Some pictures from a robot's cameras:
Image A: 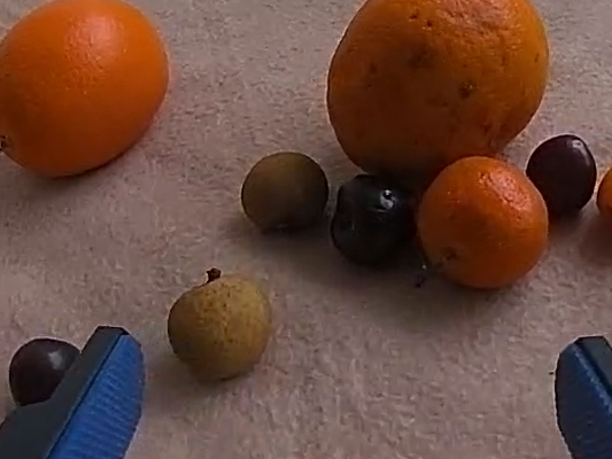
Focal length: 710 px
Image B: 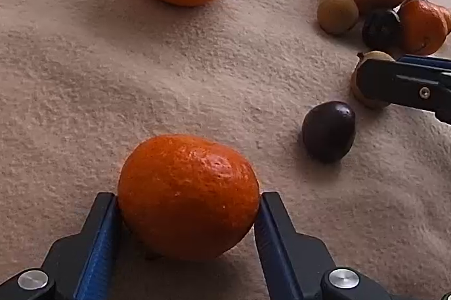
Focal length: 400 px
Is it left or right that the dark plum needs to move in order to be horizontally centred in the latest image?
left
